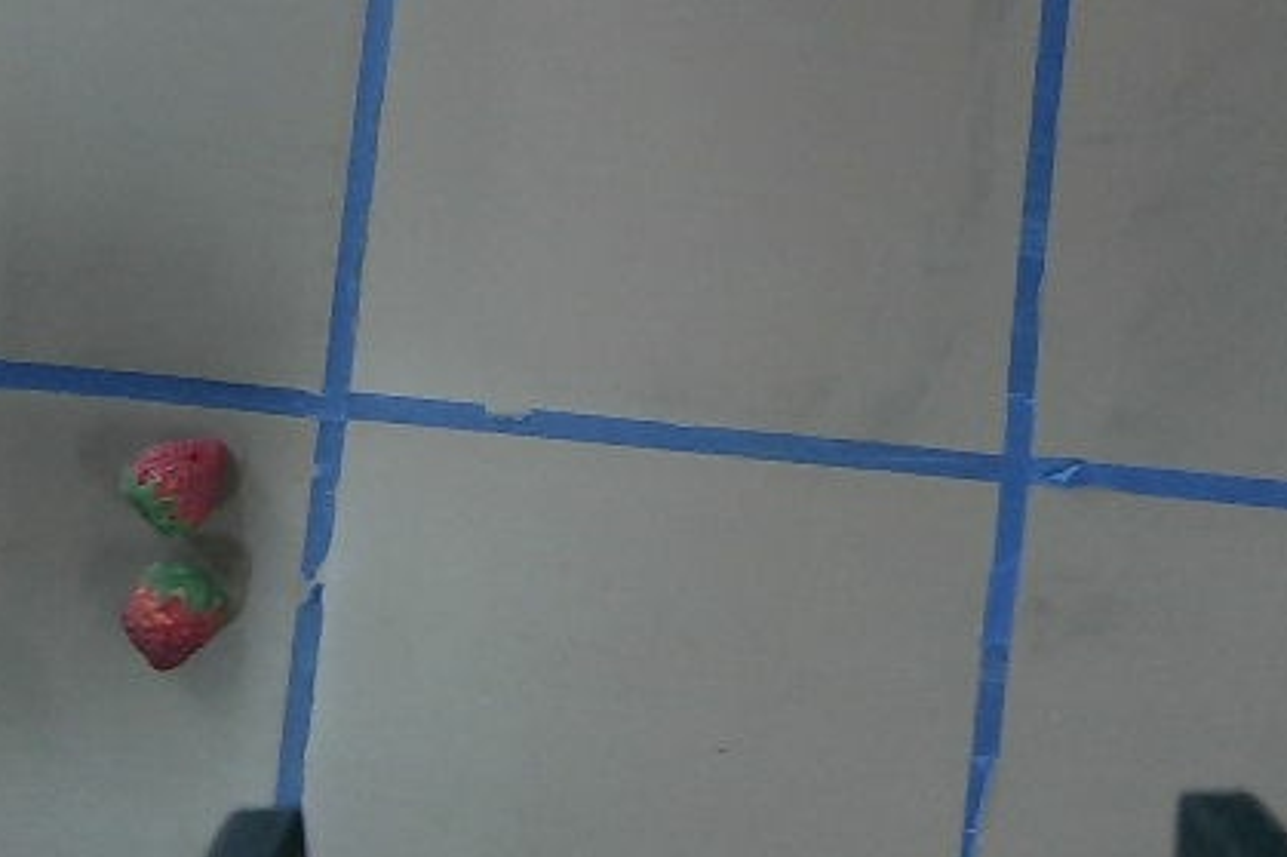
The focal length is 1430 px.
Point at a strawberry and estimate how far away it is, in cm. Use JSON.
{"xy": [173, 615], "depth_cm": 47.9}
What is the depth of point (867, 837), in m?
0.50
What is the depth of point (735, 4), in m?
0.51
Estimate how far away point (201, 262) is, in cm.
51.2
